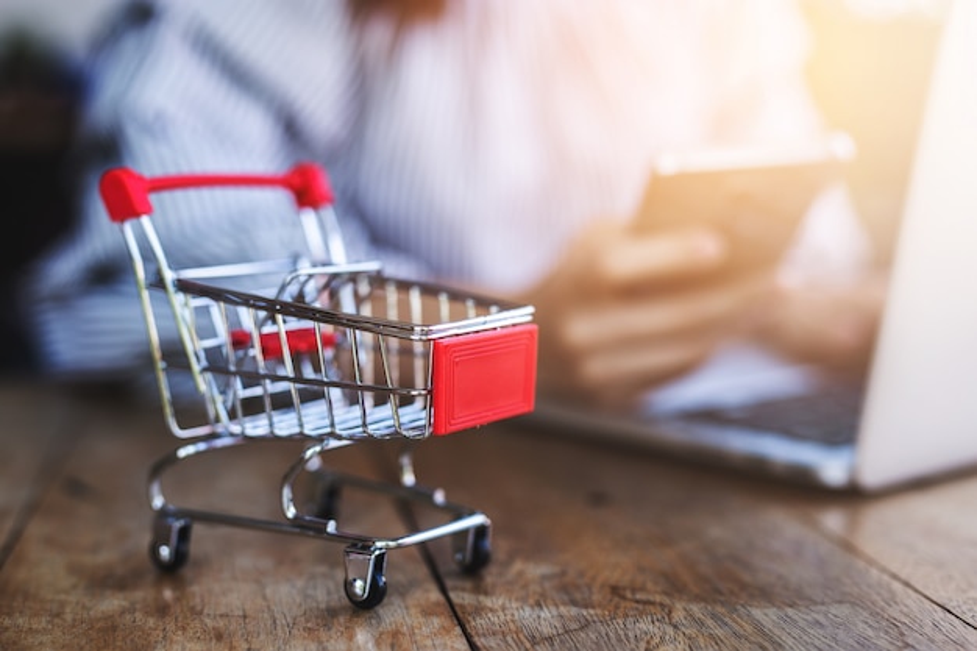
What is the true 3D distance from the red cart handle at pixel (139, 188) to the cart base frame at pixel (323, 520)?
107 mm
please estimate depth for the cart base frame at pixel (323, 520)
423 mm
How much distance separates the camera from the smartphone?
523 mm
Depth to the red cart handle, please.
432 mm
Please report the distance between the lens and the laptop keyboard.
561 mm
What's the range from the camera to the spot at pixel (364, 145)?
619 mm
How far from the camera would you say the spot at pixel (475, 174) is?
609 mm
